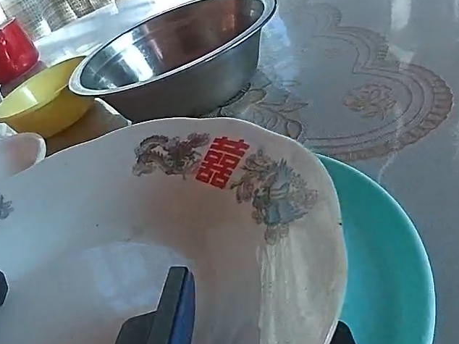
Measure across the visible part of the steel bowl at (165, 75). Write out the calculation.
Actual span ≈ 12.2 cm
Opposite edges: (91, 97), (260, 34)
Apparent span = √((260 − 91)² + (97 − 34)²) = 180 px
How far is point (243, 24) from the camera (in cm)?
34.3
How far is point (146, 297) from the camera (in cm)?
14.9
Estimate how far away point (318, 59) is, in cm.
33.9
